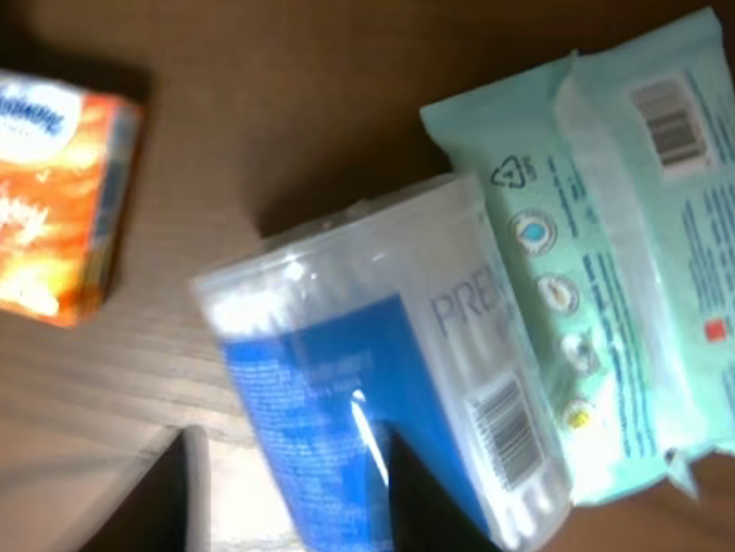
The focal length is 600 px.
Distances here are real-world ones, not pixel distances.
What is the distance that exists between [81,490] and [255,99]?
15.6 centimetres

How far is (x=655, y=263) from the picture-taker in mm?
180

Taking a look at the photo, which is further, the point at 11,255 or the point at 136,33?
the point at 136,33

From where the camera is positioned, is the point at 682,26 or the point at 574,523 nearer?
the point at 682,26

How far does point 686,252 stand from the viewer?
179mm

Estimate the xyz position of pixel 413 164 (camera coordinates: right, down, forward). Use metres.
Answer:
(0.014, -0.036, 0.195)

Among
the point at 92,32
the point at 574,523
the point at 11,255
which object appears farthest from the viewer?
the point at 574,523

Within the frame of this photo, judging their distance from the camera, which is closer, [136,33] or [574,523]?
[136,33]

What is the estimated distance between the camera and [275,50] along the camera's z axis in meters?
0.190

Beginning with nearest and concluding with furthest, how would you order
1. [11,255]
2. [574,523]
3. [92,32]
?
[11,255] → [92,32] → [574,523]

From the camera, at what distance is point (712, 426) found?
18.3cm

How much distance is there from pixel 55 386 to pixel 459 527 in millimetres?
187

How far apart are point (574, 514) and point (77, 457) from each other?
0.175m

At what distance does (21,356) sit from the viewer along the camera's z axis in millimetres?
204

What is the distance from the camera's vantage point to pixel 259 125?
19.3cm

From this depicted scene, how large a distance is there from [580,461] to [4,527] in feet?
0.677

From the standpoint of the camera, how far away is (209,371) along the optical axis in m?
0.204

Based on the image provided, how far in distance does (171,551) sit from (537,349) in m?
0.135

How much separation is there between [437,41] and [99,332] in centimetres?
15.1

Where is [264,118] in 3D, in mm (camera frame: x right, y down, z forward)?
(-34, -52, 193)

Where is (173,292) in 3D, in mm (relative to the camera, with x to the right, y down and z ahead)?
(-68, 6, 200)

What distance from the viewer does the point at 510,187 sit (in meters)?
0.172

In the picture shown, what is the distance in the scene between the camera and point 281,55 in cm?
19.0
